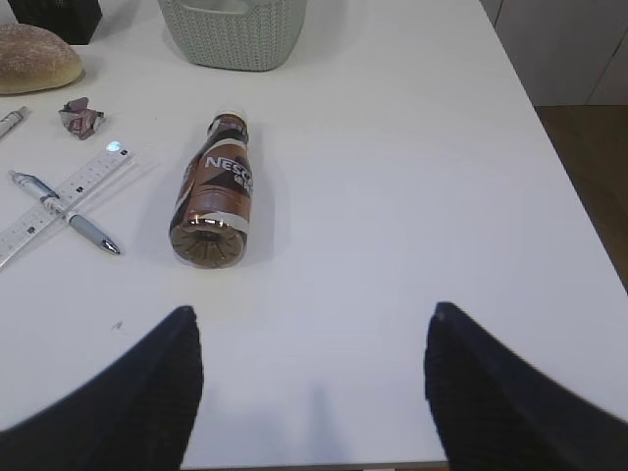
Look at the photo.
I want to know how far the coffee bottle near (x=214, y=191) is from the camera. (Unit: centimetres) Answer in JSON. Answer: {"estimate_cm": 35.7}
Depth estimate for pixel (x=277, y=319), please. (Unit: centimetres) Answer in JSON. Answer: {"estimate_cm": 35.8}
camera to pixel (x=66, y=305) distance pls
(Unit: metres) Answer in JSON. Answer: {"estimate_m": 0.363}
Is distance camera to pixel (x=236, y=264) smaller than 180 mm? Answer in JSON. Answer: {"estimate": false}
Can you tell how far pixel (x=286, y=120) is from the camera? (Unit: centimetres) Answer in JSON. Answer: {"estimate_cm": 50.0}
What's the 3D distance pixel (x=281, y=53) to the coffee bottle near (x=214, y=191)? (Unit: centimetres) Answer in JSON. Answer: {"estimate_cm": 24.4}
